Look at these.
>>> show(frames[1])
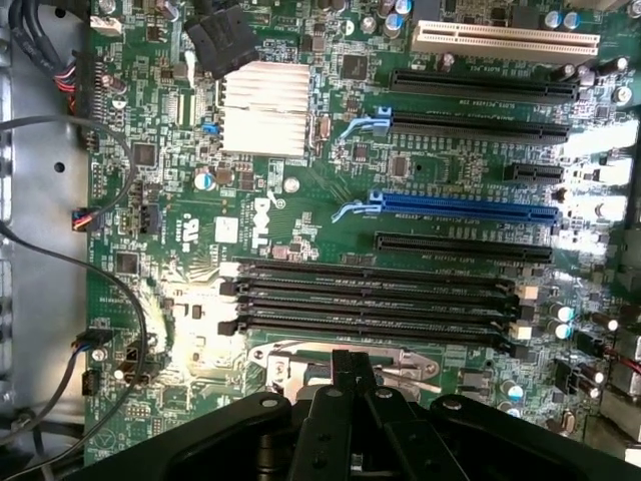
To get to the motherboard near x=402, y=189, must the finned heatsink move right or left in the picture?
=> right
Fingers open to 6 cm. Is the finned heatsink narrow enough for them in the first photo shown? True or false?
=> true
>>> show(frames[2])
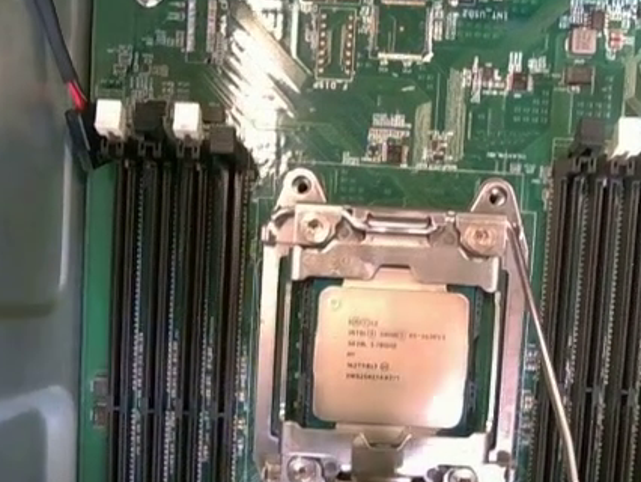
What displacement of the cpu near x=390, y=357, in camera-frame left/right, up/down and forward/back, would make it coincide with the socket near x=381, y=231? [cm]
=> left 0.3, up 3.5, back 0.0
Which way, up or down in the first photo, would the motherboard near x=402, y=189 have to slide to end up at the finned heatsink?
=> up
